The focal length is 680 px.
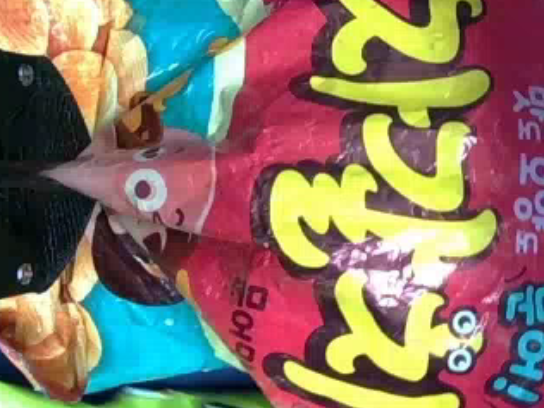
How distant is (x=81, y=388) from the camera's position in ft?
0.641

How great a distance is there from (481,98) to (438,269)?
4.0 centimetres

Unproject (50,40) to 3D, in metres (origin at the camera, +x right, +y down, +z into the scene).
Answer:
(-0.060, -0.045, 0.186)

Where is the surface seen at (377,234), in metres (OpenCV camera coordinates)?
(0.023, 0.006, 0.143)

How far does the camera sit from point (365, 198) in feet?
0.470

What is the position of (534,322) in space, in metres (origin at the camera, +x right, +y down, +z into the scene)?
(0.061, 0.027, 0.154)

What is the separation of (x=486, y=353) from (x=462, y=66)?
67mm

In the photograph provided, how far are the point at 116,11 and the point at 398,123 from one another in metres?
0.096

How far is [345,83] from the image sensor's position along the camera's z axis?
0.512ft

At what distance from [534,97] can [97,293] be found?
12.4cm

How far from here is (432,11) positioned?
0.523 feet

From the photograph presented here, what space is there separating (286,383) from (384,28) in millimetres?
86

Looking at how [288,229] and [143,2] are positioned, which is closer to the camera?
[288,229]

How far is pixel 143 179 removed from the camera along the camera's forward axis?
0.141 m

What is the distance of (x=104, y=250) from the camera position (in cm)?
18.4

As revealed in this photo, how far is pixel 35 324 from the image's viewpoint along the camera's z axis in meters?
0.184

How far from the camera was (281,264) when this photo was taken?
14.6cm

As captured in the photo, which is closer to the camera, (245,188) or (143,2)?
(245,188)

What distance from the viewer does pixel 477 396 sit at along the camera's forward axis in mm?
158

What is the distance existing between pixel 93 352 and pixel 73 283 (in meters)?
0.021
